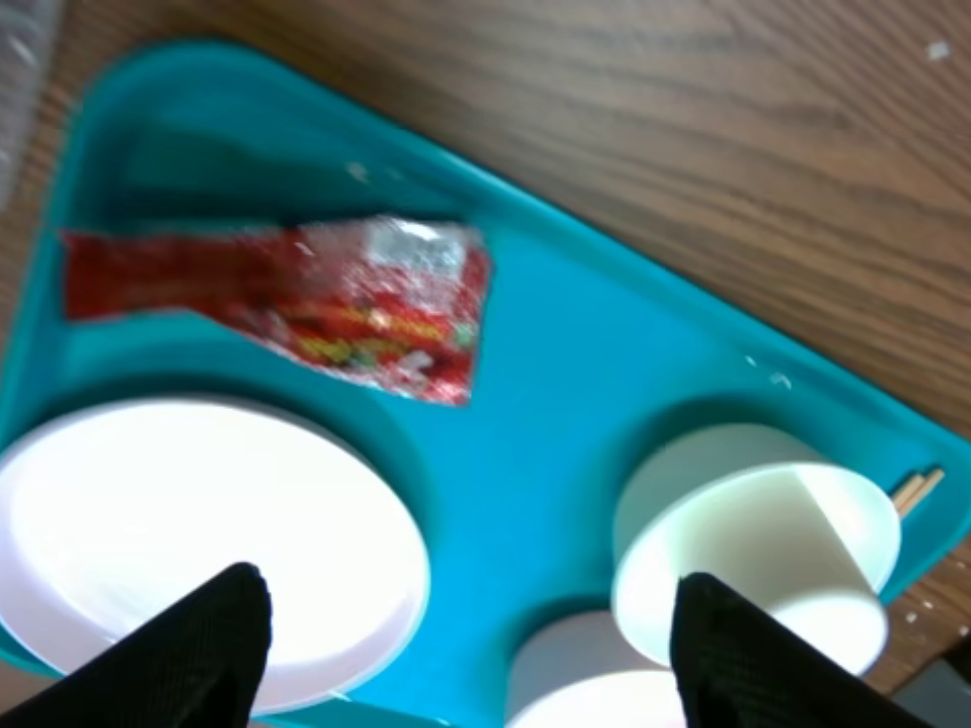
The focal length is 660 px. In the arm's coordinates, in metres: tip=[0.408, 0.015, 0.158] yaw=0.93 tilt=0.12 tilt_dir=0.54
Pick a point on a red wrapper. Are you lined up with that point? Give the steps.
Red wrapper: at (357, 294)
Spot straight below the gripper: (427, 253)
Gap right in the picture ≈ -0.025 m
Gap up in the picture ≈ -0.013 m
Picture right, in the arm's axes = (cos(yaw), sin(yaw)) = (cos(0.93), sin(0.93)) = (0.598, 0.802)
Picture up, in the arm's axes = (-sin(yaw), cos(yaw)) = (-0.802, 0.598)
Move = gap right * picture right + gap up * picture up = -0.025 * (0.598, 0.802) + (-0.013) * (-0.802, 0.598) = (-0.005, -0.028) m
New position = tip + move = (0.408, 0.015) + (-0.005, -0.028) = (0.403, -0.013) m
Length of the move = sqrt((-0.005)^2 + (-0.028)^2) = 0.028 m
Lined up (within 0.02 m)? 0.028 >= 0.02, so no
